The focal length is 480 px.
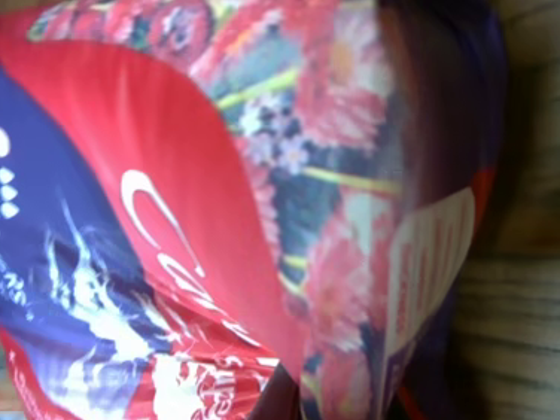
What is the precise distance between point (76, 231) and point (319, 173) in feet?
0.251

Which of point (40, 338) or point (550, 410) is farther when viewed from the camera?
point (40, 338)

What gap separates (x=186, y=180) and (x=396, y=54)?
4.3 centimetres

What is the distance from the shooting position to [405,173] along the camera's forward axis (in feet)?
0.198

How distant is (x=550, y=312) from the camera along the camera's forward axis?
10.0 centimetres

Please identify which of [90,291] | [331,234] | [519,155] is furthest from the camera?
[90,291]

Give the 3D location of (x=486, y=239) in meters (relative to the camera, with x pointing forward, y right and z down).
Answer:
(0.104, 0.046, 0.007)

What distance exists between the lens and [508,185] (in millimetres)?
97

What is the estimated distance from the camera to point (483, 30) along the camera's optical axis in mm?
79

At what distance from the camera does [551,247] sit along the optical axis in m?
0.095

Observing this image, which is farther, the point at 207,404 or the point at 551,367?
the point at 207,404

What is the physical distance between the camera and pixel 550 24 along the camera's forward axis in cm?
8.3

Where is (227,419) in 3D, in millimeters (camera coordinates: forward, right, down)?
(125, -13, 53)

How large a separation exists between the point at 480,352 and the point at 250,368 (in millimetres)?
57

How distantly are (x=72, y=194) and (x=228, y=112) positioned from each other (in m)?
0.057

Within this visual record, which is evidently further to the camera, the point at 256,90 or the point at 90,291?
the point at 90,291

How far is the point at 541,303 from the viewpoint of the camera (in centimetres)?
10.1

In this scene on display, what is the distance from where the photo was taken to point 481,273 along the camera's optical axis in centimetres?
10.8

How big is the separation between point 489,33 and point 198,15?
0.049 metres

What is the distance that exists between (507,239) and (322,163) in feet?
0.196

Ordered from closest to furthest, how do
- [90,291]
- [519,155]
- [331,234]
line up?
[331,234]
[519,155]
[90,291]

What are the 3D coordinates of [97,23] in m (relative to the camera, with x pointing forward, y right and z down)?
(0.092, -0.033, -0.035)

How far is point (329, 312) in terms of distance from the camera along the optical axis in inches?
2.58
